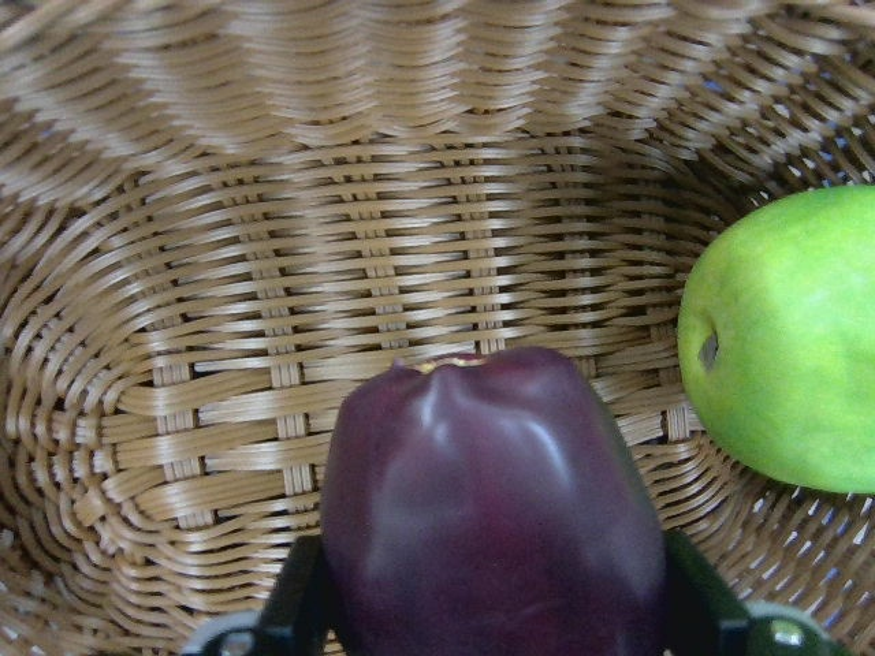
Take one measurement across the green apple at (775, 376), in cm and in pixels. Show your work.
Real size ~ 7.5 cm
Edges: (775, 201), (775, 480)
Size in the image = 480 - 201 = 279 px
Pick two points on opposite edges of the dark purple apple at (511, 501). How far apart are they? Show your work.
Real size ~ 7.5 cm
Edges: (321, 501), (650, 501)
Size in the image = 650 - 321 = 329 px
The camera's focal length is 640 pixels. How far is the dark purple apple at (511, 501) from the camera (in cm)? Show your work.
Distance = focal length * real size / size in the image = 640 * 7.5 / 329 = 14.6 cm
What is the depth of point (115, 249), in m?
0.184
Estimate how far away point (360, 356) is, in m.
0.199
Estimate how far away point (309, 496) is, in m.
0.202
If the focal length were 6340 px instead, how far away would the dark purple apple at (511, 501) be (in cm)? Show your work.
Distance = focal length * real size / size in the image = 6340 * 7.5 / 329 = 144.5 cm
